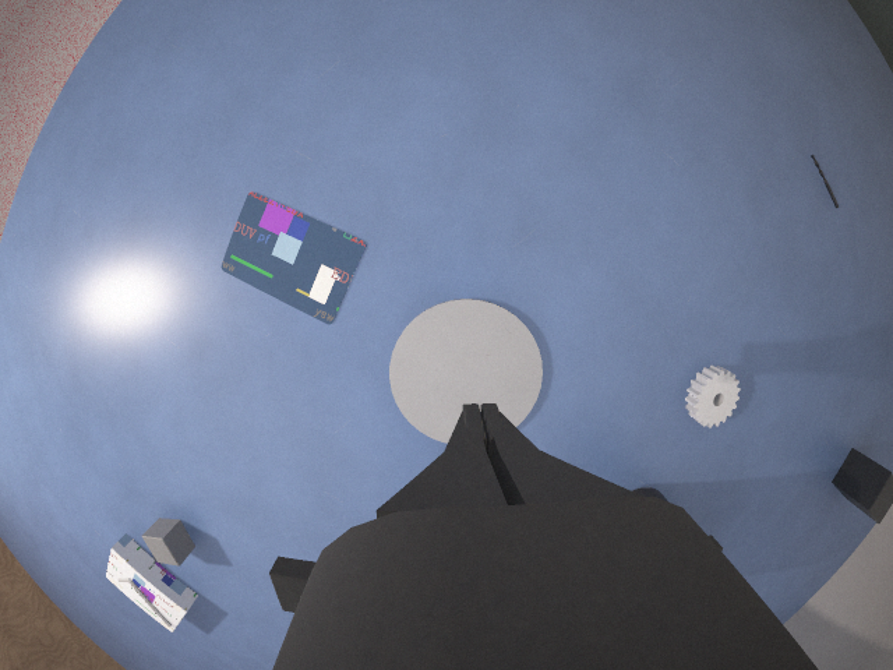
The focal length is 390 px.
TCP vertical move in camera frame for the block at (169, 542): down
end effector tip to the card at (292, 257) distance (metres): 0.153
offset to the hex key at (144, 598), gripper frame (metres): left by 0.339 / down by 0.269 / forward by 0.075
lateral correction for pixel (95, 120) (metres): left by 0.307
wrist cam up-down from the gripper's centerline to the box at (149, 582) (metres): down by 0.238
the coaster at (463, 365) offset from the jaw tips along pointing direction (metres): 0.089
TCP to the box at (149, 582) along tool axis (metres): 0.077
